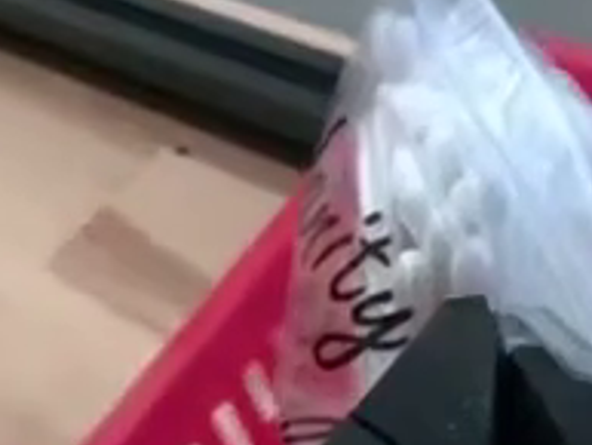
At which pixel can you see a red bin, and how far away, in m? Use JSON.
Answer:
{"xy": [182, 437], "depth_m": 0.127}

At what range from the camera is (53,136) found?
0.799 ft

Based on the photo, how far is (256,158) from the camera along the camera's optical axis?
0.752 feet

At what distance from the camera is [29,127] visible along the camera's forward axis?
0.811 ft

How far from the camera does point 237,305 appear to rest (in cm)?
13.2

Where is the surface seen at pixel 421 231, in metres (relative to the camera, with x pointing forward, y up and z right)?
(0.117, -0.001, 0.015)

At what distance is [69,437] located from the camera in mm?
189

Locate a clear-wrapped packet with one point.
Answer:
(443, 191)

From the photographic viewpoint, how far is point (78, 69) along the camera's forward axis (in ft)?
0.851

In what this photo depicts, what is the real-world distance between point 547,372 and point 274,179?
0.473 ft

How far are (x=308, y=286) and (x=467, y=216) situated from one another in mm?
24

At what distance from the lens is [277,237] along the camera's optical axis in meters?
0.139

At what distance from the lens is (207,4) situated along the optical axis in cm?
24.3

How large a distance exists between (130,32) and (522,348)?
0.169 metres

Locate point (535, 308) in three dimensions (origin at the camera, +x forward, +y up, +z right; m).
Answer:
(0.107, -0.009, 0.026)
